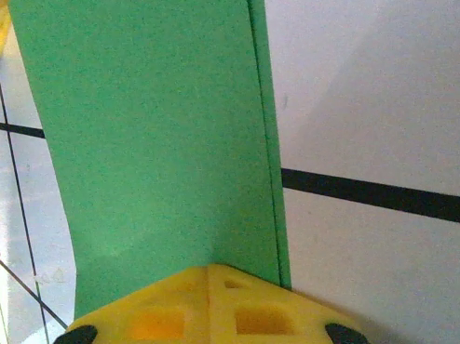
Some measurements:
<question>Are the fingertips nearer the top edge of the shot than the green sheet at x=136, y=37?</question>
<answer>No.</answer>
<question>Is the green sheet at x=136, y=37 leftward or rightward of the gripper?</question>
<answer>Easy: left.</answer>
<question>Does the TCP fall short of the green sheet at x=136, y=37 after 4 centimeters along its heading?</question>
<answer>no</answer>
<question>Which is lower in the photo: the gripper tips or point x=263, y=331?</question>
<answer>In the photo, point x=263, y=331 appears lower than the gripper tips.</answer>
